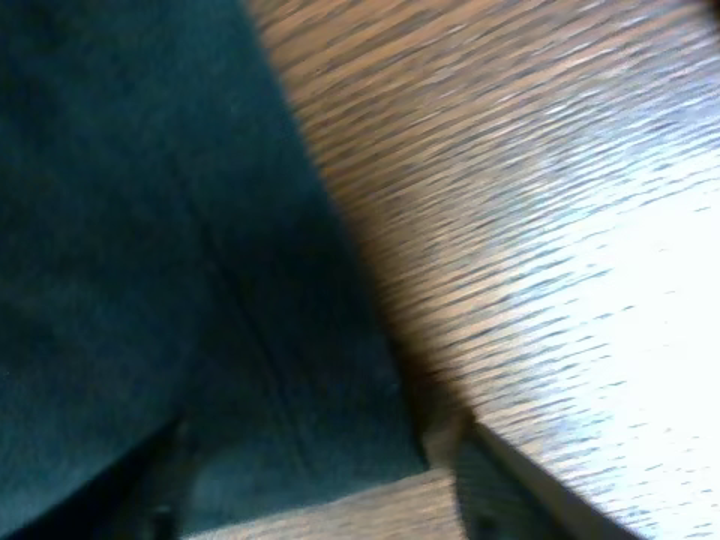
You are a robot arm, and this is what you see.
**Question:** i need the depth for the surface at [222, 234]
Report lengths in inches. Number only.
**Answer:** 3.2

**Question:** How far off is the surface at [635, 222] from whoever took this picture? Report lengths in inches. Number only.
**Answer:** 3.2

**Question:** I need to know if the surface at [96, 141] is closer than 1.2 in to the camera.
**Answer:** Nope.

**Question:** What's the distance from my viewpoint to the surface at [293, 194]? Report lengths in inches. Number only.
**Answer:** 3.1

**Question:** The surface at [311, 210] is how far from the camera? Report lengths in inches. Number only.
**Answer:** 3.1

**Question:** How far is it from the surface at [311, 210] over to the surface at [222, 234]? Report lengths in inches. Number only.
**Answer:** 0.6

